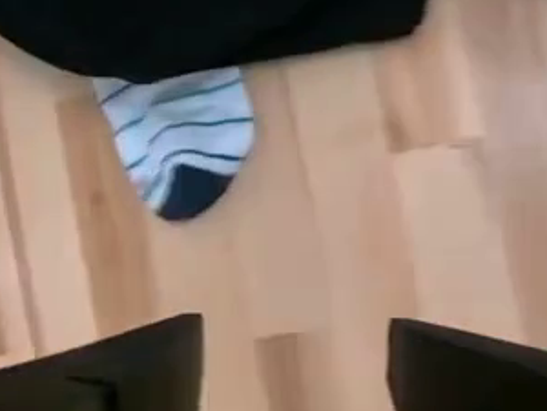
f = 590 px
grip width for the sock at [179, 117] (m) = 0.07
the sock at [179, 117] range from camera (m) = 0.31
